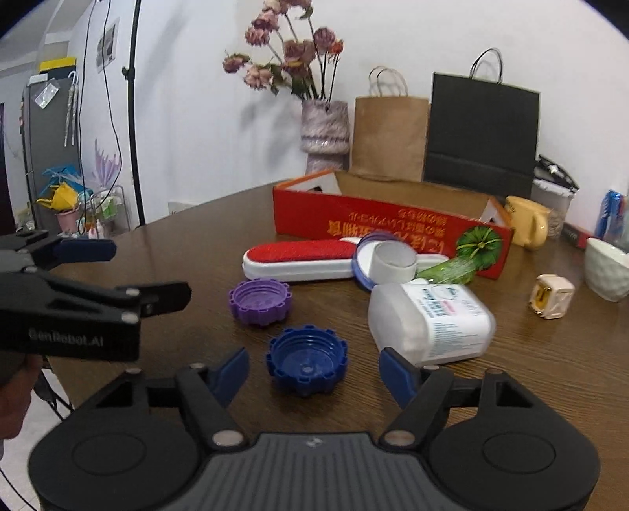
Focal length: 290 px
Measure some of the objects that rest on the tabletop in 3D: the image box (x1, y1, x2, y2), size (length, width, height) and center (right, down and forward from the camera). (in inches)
1. blue plastic cap: [266, 325, 348, 397]; [2.1, 1.9, 0.9]; [-0.2, 2.9, 7.3] in

